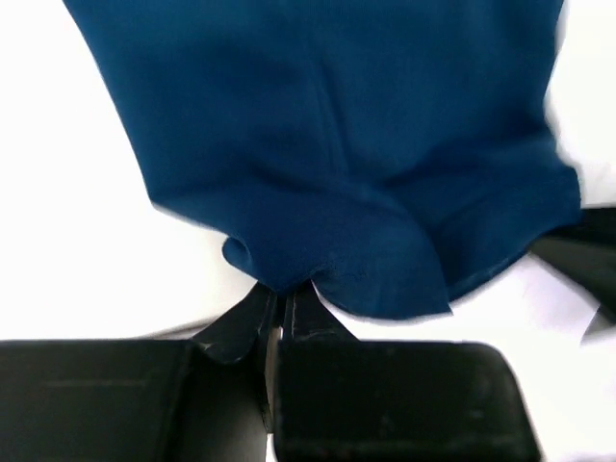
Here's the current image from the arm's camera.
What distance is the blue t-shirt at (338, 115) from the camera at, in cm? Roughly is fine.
around 18 centimetres
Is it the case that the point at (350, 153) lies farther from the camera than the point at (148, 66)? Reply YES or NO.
YES
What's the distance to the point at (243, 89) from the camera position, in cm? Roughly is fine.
around 17 centimetres
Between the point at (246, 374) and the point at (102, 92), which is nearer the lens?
the point at (246, 374)
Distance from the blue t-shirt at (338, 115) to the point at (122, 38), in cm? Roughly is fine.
around 10 centimetres
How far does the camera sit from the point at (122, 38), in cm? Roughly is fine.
around 15 centimetres
